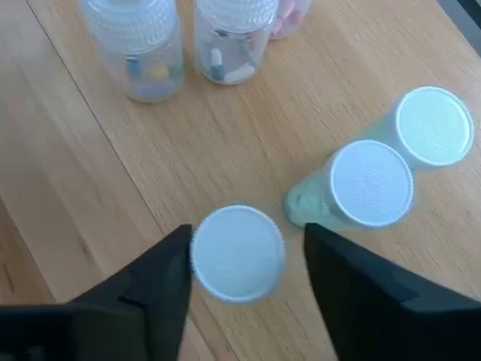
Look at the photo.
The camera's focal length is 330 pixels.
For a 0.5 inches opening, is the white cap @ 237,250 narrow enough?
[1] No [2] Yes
1
